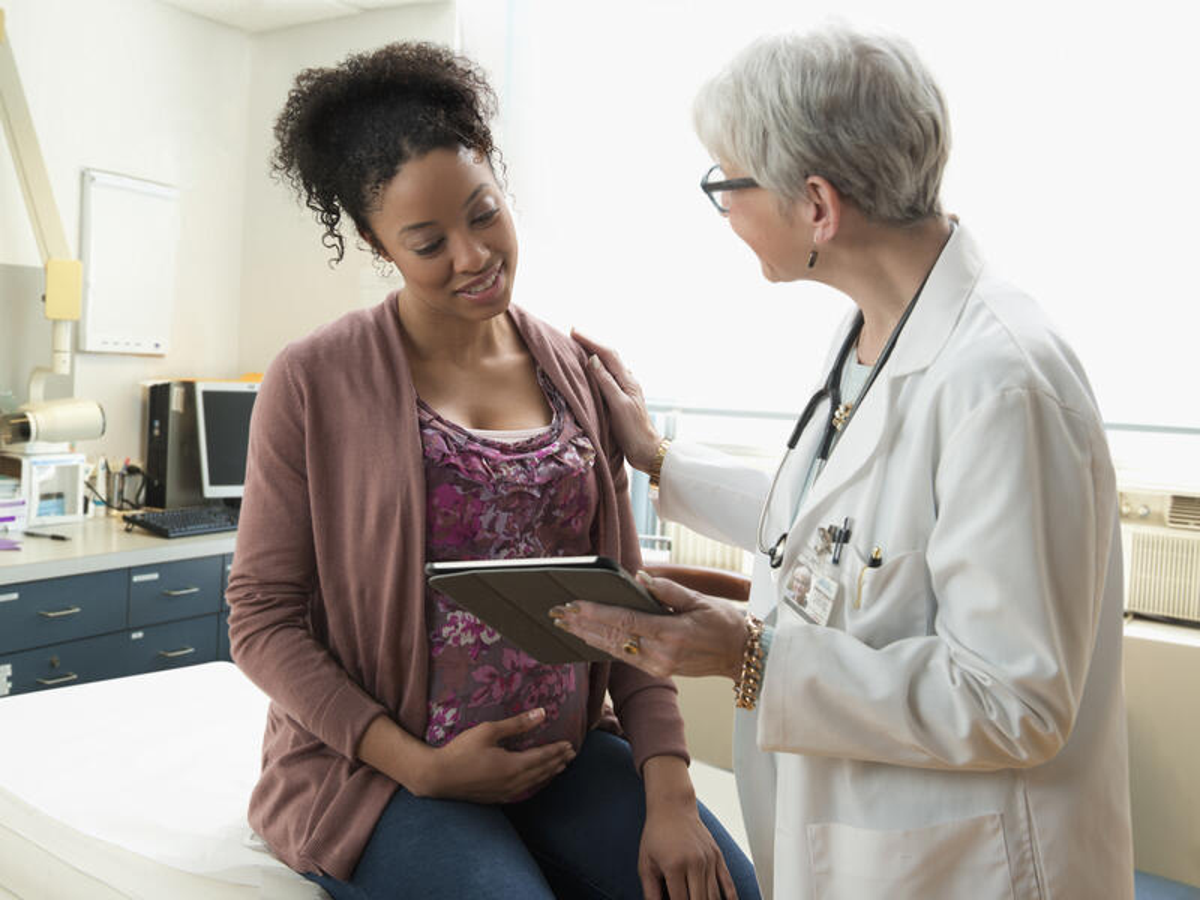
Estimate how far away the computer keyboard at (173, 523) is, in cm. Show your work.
Opposite edges: (127, 527), (238, 516)
True size ≈ 32.9 cm
Size in the image = √((238 - 127)² + (527 - 516)²) = 112 px
Focal length ≈ 1030 px
Depth = focal length × true size / size in the image = 1030 × 32.9 / 112 = 302.6 cm
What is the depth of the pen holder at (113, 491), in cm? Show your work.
Opposite edges: (113, 470), (113, 513)
True size ≈ 14.0 cm
Size in the image = 513 - 470 = 43 px
Depth = focal length × true size / size in the image = 1030 × 14.0 / 43 = 335.3 cm
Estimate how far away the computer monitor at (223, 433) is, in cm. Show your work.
Opposite edges: (227, 382), (227, 500)
True size ≈ 39.3 cm
Size in the image = 500 - 382 = 118 px
Depth = focal length × true size / size in the image = 1030 × 39.3 / 118 = 343.0 cm
